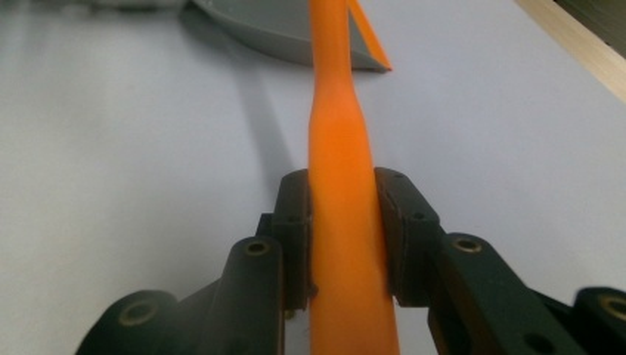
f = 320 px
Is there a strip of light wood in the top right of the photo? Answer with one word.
yes
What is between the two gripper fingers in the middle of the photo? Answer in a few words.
an orange handle
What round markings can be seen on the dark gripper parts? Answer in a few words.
brass-coloured rings
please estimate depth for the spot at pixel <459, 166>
19.8 cm
